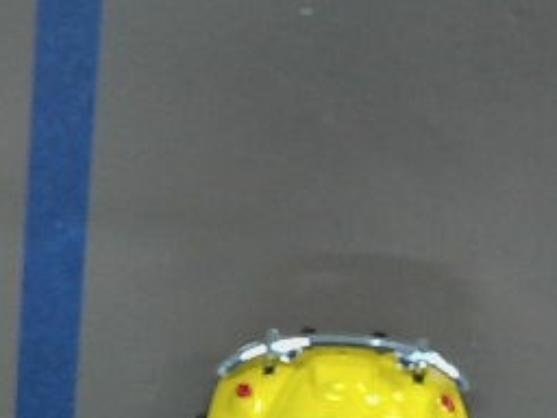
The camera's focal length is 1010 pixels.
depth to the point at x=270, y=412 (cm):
15.1
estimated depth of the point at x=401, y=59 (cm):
16.9
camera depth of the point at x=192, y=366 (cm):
17.4
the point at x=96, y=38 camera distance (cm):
16.9
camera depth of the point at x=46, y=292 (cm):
17.3
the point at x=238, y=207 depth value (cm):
17.2
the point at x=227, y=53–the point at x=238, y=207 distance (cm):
2.5
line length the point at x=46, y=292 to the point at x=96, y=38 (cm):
4.3
